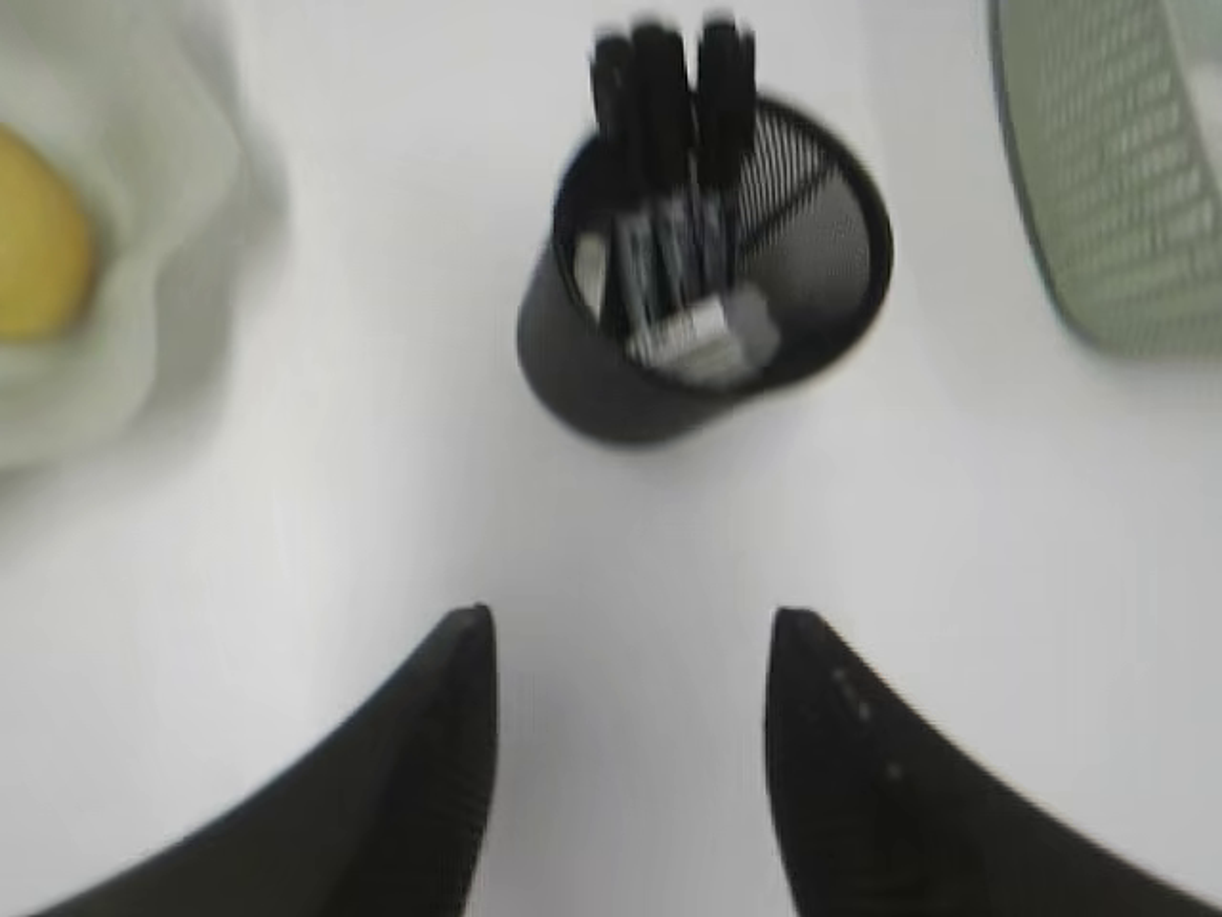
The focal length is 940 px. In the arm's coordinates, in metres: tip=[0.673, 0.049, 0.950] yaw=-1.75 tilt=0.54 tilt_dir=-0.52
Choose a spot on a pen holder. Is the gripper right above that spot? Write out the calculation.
Pen holder: at (816, 253)
Where the gripper would land: (510, 616)
Error right in the picture ≈ 0.071 m
Error up in the picture ≈ 0.096 m
Picture right, in the arm's axes = (cos(yaw), sin(yaw)) = (cos(-1.75), sin(-1.75)) = (-0.178, -0.984)
Picture up, in the arm's axes = (-sin(yaw), cos(yaw)) = (0.984, -0.178)
Move = error right × picture right + error up × picture up = 0.071 × (-0.178, -0.984) + 0.096 × (0.984, -0.178) = (0.082, -0.087) m
Target = tip + move = (0.673, 0.049) + (0.082, -0.087) = (0.755, -0.038) m
Length of the move = √(0.082² + (-0.087)²) = 0.120 m
Lined up (within 0.02 m)? 0.120 ≥ 0.02, so no
